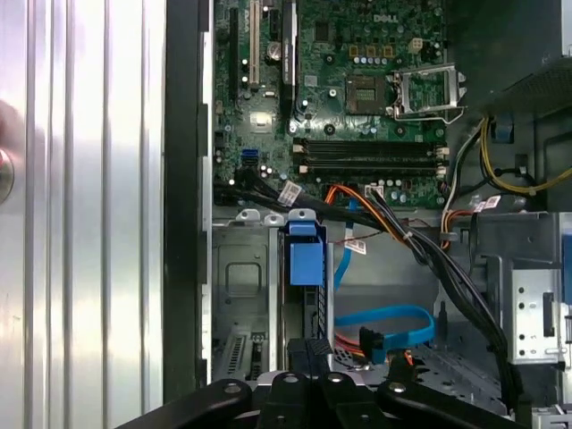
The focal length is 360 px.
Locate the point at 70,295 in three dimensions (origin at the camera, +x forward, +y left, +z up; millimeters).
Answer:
(370, 225, -81)

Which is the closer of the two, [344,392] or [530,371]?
[344,392]

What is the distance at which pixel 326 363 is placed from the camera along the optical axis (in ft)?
0.451

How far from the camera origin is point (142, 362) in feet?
1.225

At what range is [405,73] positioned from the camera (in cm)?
36.8

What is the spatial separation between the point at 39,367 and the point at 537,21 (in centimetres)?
54.6

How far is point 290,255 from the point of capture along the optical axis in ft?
0.732

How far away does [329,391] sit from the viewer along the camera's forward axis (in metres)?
0.108

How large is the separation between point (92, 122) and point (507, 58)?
0.399 meters

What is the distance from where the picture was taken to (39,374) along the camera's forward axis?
36.7cm

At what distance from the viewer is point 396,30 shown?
0.375m

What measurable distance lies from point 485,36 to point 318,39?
0.158 metres

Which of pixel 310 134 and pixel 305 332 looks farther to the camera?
pixel 310 134

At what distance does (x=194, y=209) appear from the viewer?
0.675 ft

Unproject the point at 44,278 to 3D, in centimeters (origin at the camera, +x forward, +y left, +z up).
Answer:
(36.9, 25.2, -6.3)

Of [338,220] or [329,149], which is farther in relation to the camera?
[329,149]

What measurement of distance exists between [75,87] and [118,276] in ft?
0.681
